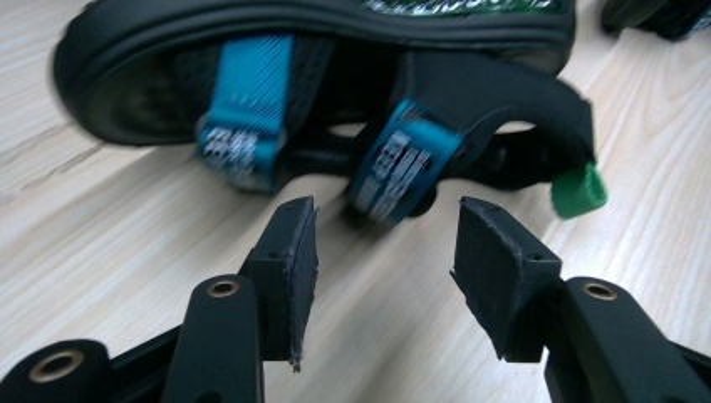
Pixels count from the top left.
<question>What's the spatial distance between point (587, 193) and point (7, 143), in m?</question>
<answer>~0.264 m</answer>
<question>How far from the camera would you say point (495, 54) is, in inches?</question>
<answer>The camera is 4.6 in from point (495, 54).</answer>
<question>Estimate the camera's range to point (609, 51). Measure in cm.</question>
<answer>Its depth is about 23.3 cm.</answer>
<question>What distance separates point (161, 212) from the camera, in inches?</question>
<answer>6.3 in or so.</answer>
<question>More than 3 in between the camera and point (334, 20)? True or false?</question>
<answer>true</answer>
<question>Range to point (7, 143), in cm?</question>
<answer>Estimated at 17.9 cm.</answer>
